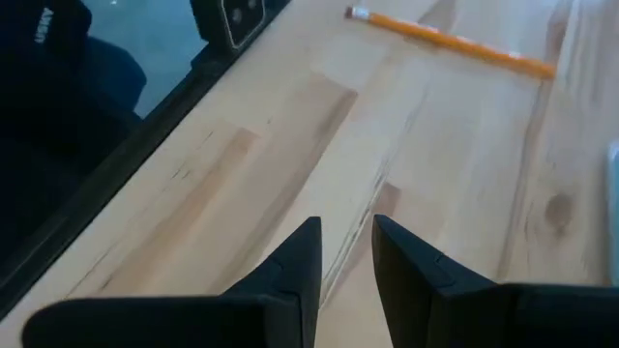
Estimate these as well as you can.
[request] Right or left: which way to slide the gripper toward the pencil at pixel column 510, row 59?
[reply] Right, as far as I can tell.
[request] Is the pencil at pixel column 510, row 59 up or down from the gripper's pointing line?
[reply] Move the gripper up.
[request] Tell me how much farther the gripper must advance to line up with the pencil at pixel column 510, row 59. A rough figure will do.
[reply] 7 inches forward.
